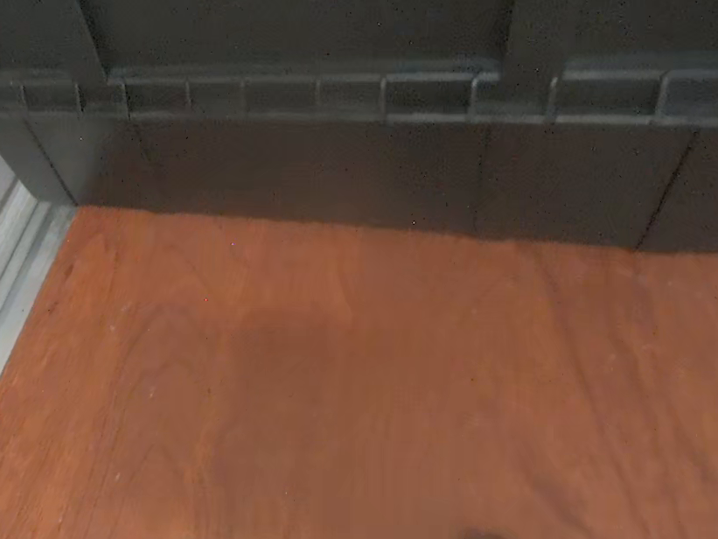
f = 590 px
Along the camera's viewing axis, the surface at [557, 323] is 12.2 inches out.
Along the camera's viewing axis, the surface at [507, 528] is 10.4 inches out.
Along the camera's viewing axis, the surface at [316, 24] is 9.1 inches out.
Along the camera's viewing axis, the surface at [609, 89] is 9.2 inches out.
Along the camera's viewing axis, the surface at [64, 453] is 11.0 inches out.
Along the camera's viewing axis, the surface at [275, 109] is 10.1 inches out.
